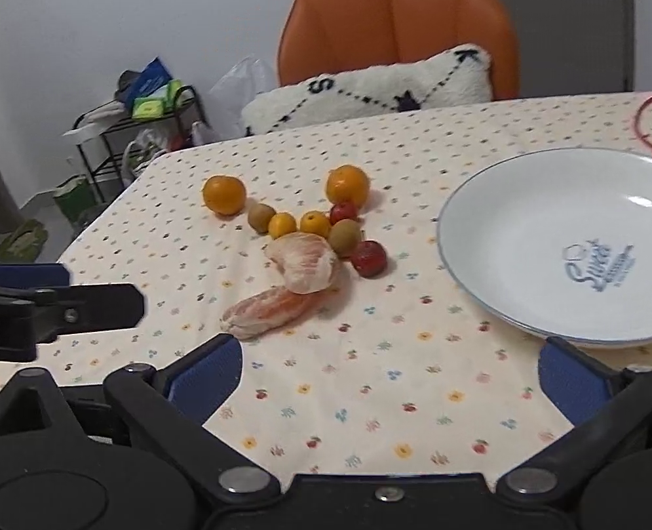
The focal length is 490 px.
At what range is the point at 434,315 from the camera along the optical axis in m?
0.306

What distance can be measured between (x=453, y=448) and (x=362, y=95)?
0.755 meters

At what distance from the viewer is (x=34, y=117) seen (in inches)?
92.03

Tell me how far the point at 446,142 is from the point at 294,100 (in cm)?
45.8

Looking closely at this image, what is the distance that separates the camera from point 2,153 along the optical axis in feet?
8.008

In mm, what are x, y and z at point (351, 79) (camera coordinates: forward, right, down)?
(870, 43, -346)

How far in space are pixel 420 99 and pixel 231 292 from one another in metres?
0.643

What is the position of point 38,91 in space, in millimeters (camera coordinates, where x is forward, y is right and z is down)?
(2231, -1620, -893)

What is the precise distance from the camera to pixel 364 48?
3.094 feet

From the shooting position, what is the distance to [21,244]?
2382mm

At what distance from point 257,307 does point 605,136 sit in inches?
14.93

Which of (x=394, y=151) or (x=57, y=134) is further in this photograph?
(x=57, y=134)

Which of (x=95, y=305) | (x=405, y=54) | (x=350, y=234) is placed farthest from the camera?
(x=405, y=54)

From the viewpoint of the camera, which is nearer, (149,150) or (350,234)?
(350,234)

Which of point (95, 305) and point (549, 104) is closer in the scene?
point (95, 305)

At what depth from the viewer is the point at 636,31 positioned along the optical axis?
149.5cm

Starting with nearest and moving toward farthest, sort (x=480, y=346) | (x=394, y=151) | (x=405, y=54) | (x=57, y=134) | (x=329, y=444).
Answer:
(x=329, y=444) < (x=480, y=346) < (x=394, y=151) < (x=405, y=54) < (x=57, y=134)

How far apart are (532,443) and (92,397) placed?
0.205m

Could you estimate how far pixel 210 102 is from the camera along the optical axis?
6.891 feet

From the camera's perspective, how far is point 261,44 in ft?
6.247

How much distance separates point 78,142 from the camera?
205.9 cm

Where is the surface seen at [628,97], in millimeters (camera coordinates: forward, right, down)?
(490, 368, -202)

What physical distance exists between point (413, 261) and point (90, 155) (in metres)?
2.367
